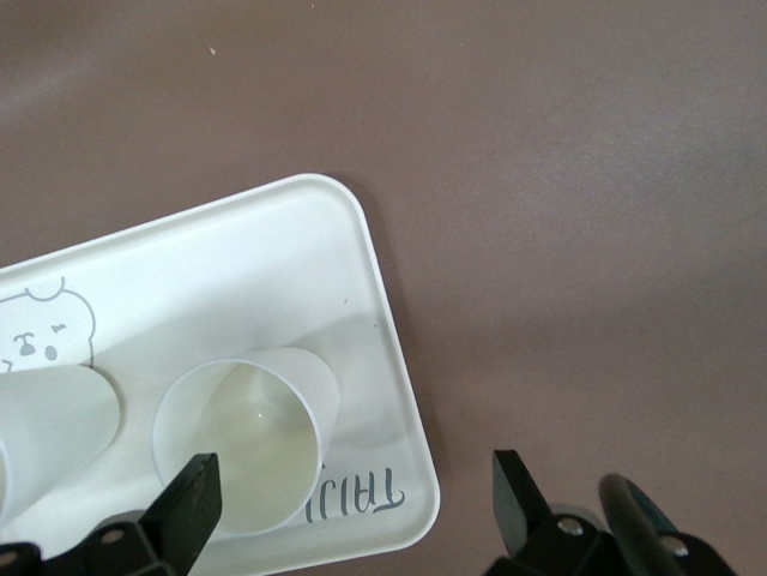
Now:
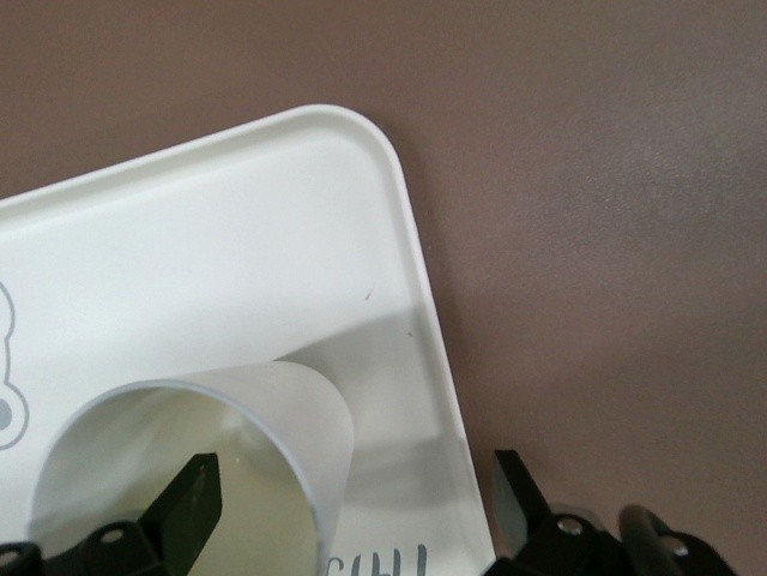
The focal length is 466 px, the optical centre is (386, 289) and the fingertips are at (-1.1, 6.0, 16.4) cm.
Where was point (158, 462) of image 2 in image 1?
[202, 415]
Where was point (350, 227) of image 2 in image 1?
[331, 255]
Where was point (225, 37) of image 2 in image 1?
[236, 124]
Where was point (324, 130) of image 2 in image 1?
[309, 188]
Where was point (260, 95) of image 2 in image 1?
[263, 165]
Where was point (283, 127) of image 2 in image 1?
[279, 189]
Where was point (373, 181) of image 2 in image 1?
[346, 224]
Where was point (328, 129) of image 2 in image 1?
[313, 188]
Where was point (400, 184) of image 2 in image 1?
[364, 226]
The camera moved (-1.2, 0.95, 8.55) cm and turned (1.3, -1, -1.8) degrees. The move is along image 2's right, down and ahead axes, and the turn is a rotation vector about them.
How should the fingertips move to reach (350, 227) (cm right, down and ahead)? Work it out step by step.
In image 1: (331, 255)
Lens distortion: small
Corrected for the turn = (331, 255) rotated by (-1.3, 1, 1.8) degrees = (340, 264)
Parallax in y = 264 - 227 = 37 px
Pixels from centre = 264 - 289 = -25 px
Depth = (focal length * move down - pixels from centre * move ahead) / parallax = (466 * 0.95 - (-25) * 8.55) / 37 = (442.7 - (-213.75)) / 37 = 656.45 / 37 = 17.7 cm
Right of the camera = (x - centre x) * depth / focal length = (350 - 386) * 17.7 / 466 = -1.4 cm
Down from the camera = (y - centre y) * depth / focal length = (227 - 289) * 17.7 / 466 = -2.4 cm
Offset = (right, down, depth) - fingertips = (-1.4, -2.4, 17.7) - (-1.1, 6.0, 16.4) = (-0.3, -8.4, 1.3) cm
Between the fingers? no
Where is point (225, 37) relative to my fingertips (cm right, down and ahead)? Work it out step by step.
In image 1: (236, 124)
Lens distortion: small
Corrected for the turn = (236, 124) rotated by (-1.3, 1, 1.8) degrees = (251, 132)
Parallax in y = 132 - 37 = 95 px
Pixels from centre = 132 - 289 = -157 px
Depth = (focal length * move down - pixels from centre * move ahead) / parallax = (466 * 0.95 - (-157) * 8.55) / 95 = (442.7 - (-1342.35)) / 95 = 1785.05 / 95 = 18.8 cm
Right of the camera = (x - centre x) * depth / focal length = (225 - 386) * 18.8 / 466 = -6.5 cm
Down from the camera = (y - centre y) * depth / focal length = (37 - 289) * 18.8 / 466 = -10.2 cm
Offset = (right, down, depth) - fingertips = (-6.5, -10.2, 18.8) - (-1.1, 6.0, 16.4) = (-5.4, -16.2, 2.4) cm
Between the fingers? no
